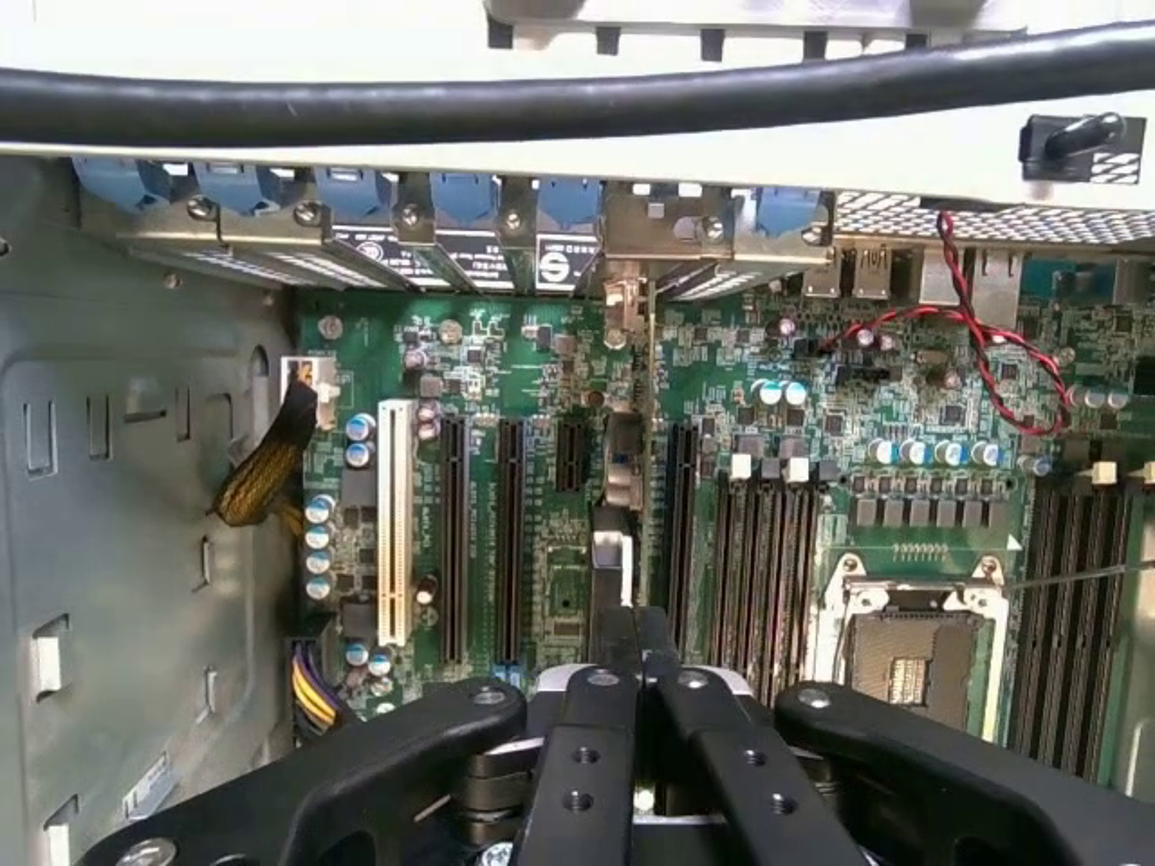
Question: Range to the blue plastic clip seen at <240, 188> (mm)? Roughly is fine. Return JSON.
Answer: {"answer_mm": 125}

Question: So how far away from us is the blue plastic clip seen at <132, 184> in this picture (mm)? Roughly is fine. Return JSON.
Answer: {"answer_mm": 124}

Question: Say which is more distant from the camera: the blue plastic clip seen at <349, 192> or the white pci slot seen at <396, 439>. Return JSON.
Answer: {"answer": "white pci slot"}

